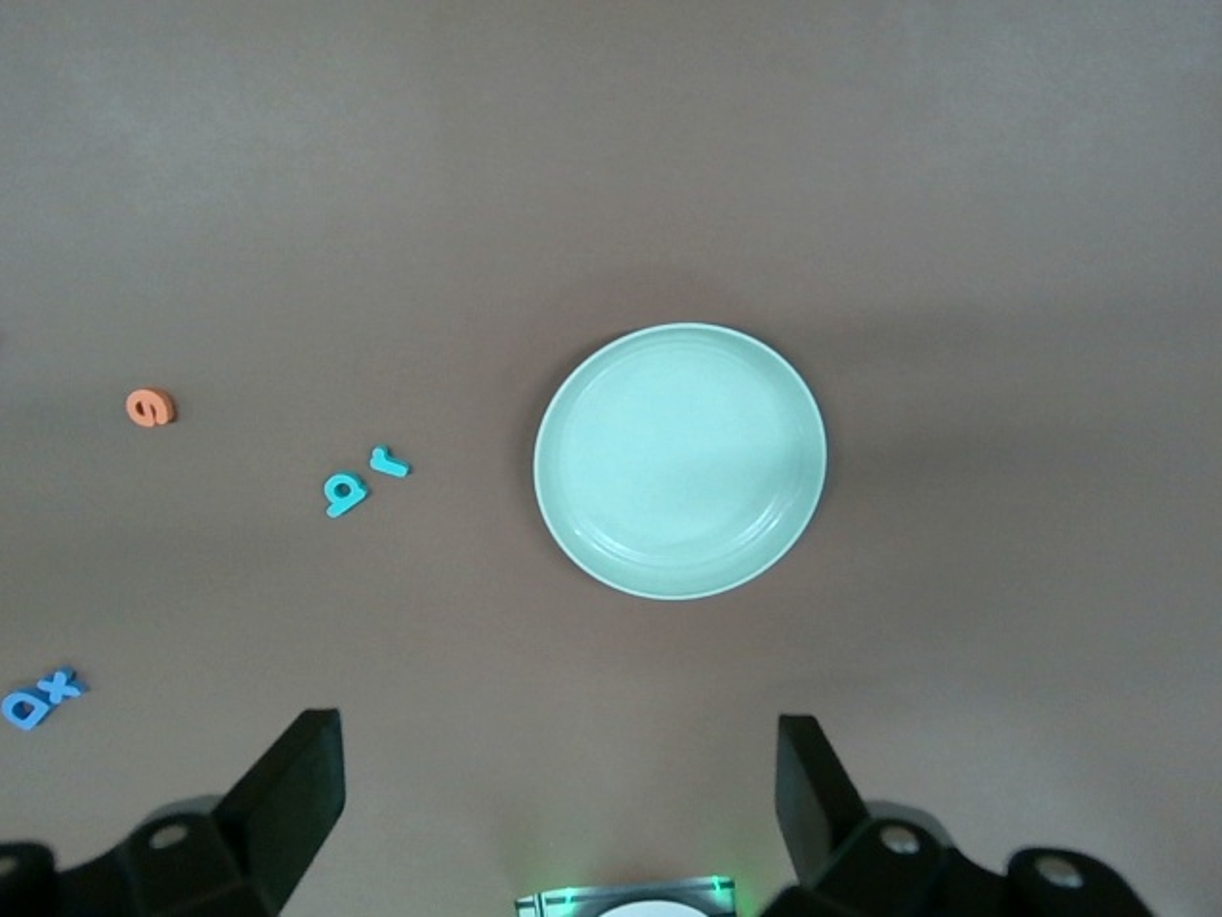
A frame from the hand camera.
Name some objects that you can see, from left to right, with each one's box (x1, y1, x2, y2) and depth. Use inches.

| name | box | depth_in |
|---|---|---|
| blue letter | [36, 667, 88, 707] | 21.6 |
| blue letter | [323, 472, 369, 518] | 20.4 |
| blue letter | [370, 445, 411, 478] | 19.9 |
| turquoise plate | [535, 323, 827, 600] | 20.5 |

